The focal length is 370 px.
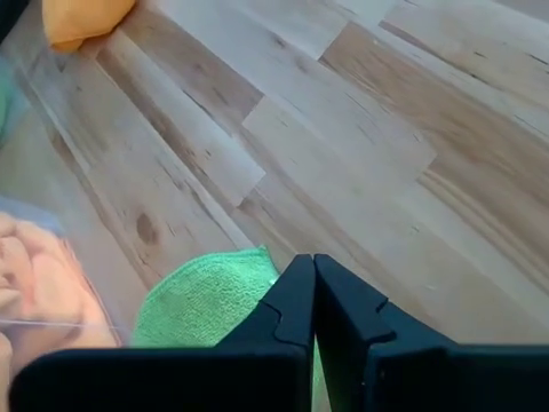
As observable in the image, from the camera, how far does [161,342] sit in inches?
9.11

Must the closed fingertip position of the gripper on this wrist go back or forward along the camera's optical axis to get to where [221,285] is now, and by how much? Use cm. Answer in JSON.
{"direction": "forward", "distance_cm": 11.7}

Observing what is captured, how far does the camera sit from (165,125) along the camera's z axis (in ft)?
1.124

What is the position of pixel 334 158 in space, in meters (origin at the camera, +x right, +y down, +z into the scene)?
(0.041, -0.033, 0.255)

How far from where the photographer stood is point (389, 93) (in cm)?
24.7

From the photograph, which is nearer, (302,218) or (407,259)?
(407,259)

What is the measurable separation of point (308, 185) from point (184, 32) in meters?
0.215

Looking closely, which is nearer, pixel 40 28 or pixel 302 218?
pixel 302 218

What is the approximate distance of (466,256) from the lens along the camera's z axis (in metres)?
0.204

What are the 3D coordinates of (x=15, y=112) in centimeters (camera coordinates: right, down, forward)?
(-33.2, -11.9, 47.7)

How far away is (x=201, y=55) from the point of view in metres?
0.341

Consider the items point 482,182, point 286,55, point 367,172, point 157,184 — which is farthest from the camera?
point 157,184

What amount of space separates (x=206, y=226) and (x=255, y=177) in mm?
55

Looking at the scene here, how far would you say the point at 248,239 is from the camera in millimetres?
273

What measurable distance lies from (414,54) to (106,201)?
0.961 feet

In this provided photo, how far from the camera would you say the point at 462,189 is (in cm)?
21.3

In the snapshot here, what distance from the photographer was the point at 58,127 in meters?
0.426

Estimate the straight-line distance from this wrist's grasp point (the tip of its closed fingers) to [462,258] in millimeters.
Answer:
134

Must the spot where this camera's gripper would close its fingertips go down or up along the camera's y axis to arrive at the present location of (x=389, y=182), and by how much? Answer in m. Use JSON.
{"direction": "up", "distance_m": 0.034}

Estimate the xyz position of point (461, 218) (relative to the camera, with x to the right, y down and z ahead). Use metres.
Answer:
(0.107, 0.007, 0.210)

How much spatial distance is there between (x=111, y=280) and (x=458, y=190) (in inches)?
11.26

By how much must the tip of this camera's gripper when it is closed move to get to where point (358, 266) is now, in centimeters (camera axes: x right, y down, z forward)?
(4.0, 1.9, 12.2)

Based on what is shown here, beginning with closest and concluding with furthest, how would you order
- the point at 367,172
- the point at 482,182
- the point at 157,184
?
the point at 482,182 < the point at 367,172 < the point at 157,184

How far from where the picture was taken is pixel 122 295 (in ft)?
1.045

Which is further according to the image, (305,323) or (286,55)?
(286,55)

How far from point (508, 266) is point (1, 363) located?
29.7 cm

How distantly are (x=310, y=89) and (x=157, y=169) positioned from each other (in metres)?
0.153
